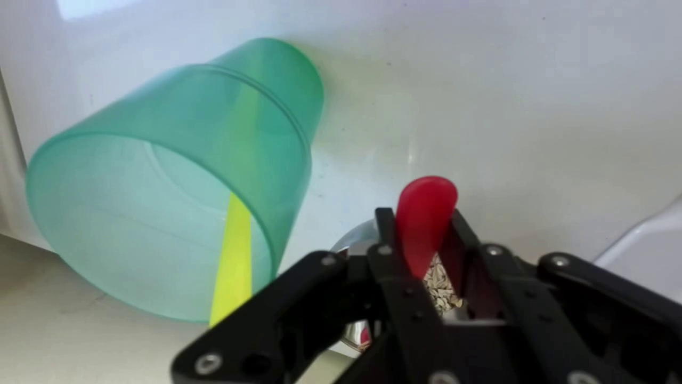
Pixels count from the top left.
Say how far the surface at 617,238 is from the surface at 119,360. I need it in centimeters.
44.3
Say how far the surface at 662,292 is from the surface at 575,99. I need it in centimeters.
16.6
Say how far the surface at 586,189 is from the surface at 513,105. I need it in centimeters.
7.5
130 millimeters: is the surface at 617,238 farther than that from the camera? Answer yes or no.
Yes.
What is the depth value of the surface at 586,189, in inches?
9.6
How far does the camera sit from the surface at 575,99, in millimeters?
213
